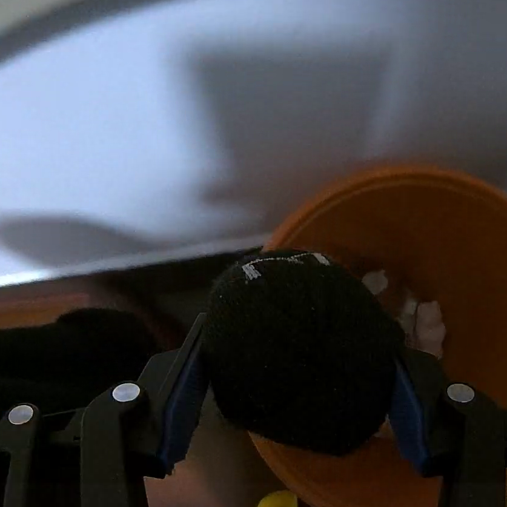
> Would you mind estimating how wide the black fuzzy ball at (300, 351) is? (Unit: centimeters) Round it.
5 cm or so.
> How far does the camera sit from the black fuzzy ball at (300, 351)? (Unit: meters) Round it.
Approximately 0.09 m.
